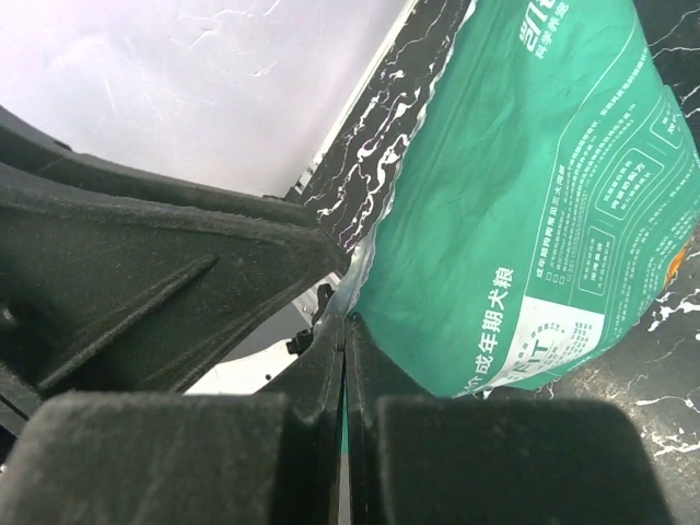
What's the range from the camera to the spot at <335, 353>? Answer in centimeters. ~10.5 cm
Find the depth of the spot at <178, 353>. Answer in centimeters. ~11.8 cm
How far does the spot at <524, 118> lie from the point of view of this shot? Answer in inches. ~6.2 in
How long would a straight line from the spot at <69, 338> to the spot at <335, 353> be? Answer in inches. ~2.6 in
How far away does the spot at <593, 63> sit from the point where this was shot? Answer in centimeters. ~16.7 cm
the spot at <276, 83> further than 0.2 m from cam yes
